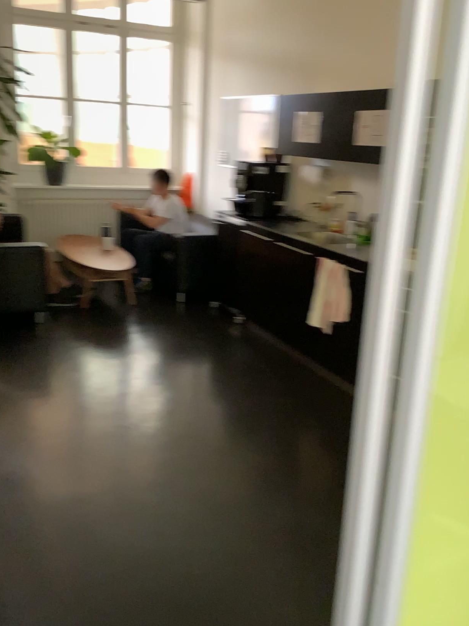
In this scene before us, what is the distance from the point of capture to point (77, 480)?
9.33 feet

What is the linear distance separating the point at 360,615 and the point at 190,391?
2.67m

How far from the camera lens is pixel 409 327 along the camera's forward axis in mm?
1090

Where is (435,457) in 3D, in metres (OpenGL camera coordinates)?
(0.39, -0.28, -1.20)

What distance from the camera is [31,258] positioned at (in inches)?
188

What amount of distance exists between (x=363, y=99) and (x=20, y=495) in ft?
10.5

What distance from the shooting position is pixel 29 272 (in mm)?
4804

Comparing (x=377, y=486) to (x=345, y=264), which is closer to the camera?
(x=377, y=486)

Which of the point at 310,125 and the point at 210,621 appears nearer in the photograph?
the point at 210,621

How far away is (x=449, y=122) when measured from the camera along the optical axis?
0.96 m

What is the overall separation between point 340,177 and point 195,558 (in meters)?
2.97

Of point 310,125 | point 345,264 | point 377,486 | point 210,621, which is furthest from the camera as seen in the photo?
point 310,125

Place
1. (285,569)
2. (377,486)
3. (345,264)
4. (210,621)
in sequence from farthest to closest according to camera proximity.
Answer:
(345,264) > (285,569) > (210,621) > (377,486)

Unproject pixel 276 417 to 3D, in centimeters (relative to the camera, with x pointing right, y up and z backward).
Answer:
(24, -60, -358)

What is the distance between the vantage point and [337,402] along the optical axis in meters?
3.75

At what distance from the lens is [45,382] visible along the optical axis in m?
3.87

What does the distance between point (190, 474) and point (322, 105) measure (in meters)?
2.77

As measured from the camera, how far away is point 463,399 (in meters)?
1.22

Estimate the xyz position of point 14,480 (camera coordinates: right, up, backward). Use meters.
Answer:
(-1.00, -0.76, -2.81)

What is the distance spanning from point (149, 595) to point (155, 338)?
2.73m

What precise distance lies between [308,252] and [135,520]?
2.25 metres

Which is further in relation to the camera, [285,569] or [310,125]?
[310,125]

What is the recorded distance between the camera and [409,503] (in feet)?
3.74
